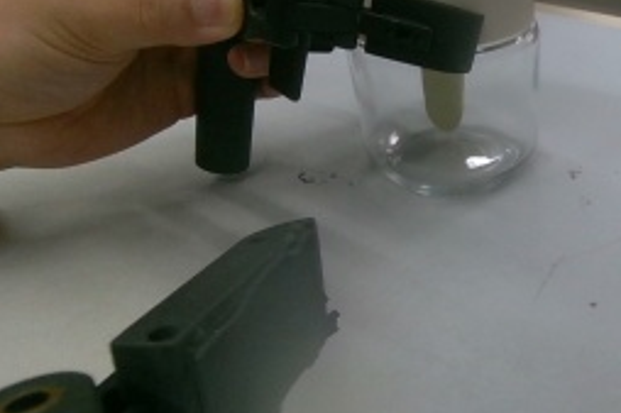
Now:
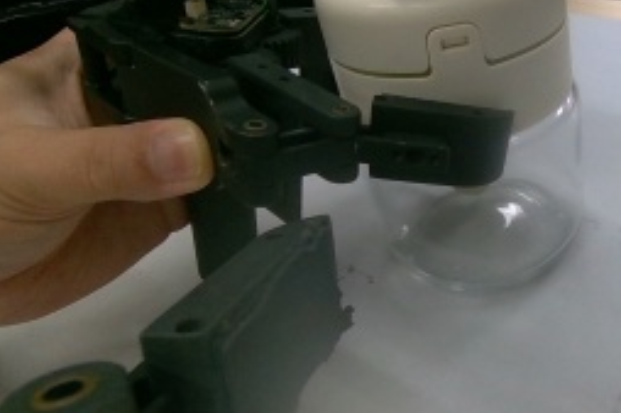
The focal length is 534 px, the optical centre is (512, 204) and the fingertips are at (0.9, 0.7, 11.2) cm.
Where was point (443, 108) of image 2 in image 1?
[431, 1]
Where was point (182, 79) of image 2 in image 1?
out of view
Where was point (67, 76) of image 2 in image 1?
out of view
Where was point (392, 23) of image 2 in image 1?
out of view
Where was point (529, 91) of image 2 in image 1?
[496, 10]
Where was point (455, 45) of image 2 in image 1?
out of view
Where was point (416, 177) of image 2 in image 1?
[402, 54]
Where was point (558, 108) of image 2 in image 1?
[518, 36]
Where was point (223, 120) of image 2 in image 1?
out of view
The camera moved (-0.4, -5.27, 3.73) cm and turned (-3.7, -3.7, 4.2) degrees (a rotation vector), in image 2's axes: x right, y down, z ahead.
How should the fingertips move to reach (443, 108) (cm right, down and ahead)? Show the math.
Same point in image 1: (431, 1)
Lens distortion: small
Without the rotation = (431, 1) rotated by (3.7, 3.7, -4.2) degrees = (448, -32)
Parallax in y = -32 - 108 = -140 px
Pixels from centre = -32 - 204 = -236 px
Depth = (focal length · move down - pixels from centre · move ahead) / parallax = (534 · (-5.27) - (-236) · 3.73) / (-140) = (-2814.18 - (-880.28)) / (-140) = -1933.9 / (-140) = 13.8 cm
Right of the camera = (x - centre x) · depth / focal length = (443 - 512) · 13.8 / 534 = -1.8 cm
Down from the camera = (y - centre y) · depth / focal length = (108 - 204) · 13.8 / 534 = -2.5 cm
Offset = (right, down, depth) - fingertips = (-1.8, -2.5, 13.8) - (0.9, 0.7, 11.2) = (-2.7, -3.2, 2.6) cm
Between the fingers? no
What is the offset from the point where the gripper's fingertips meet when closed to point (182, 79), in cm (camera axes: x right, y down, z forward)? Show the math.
Same point in image 1: out of view, so can't triangulate
Depth ≈ 12.7 cm
Right of the camera = (x - centre x) · depth / focal length = (182 - 512) · 12.7 / 534 = -7.8 cm
Down from the camera = (y - centre y) · depth / focal length = (79 - 204) · 12.7 / 534 = -3.0 cm
Offset = (right, down, depth) - fingertips = (-7.8, -3.0, 12.7) - (0.9, 0.7, 11.2) = (-8.7, -3.7, 1.5) cm
Between the fingers? no
